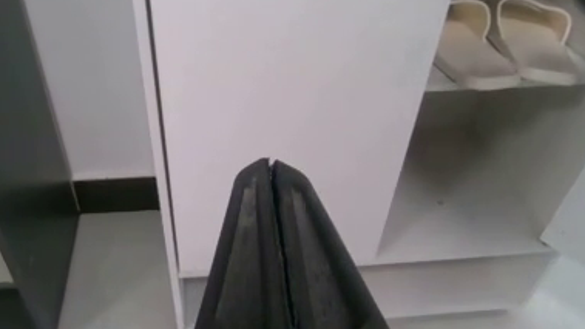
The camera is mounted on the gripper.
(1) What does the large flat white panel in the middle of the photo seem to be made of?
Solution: Painted or laminated wood
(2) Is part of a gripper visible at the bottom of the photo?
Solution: Yes
(3) Quick one: depth of the spot at <508, 40>, in mm?
Solution: about 740 millimetres
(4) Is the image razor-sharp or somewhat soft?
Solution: Somewhat soft and blurry
(5) the surface at <303, 147> vs the surface at <486, 42>, which is further away
Solution: the surface at <486, 42>
